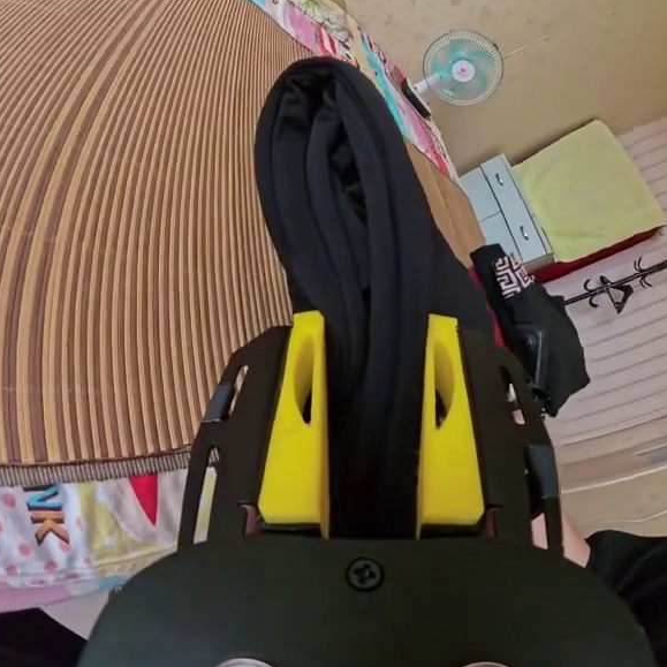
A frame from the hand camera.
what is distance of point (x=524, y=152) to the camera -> 2.161 metres
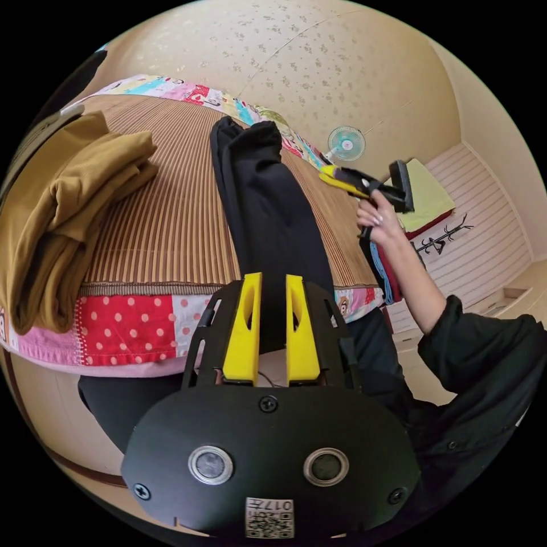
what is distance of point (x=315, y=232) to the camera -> 0.407 metres
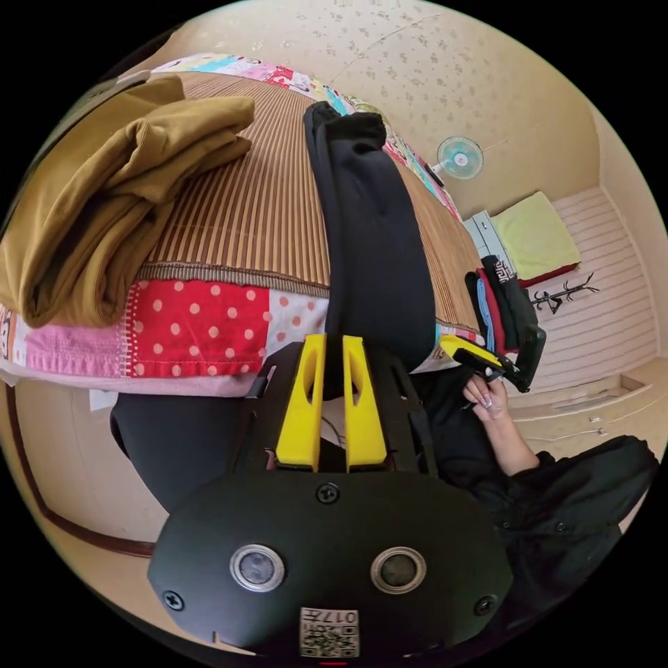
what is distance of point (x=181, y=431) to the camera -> 0.126 metres
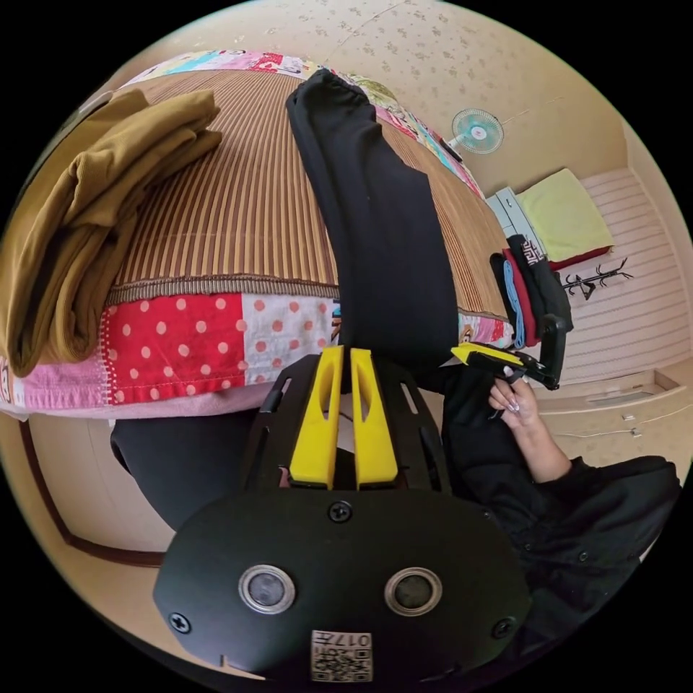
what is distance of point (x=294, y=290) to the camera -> 0.184 metres
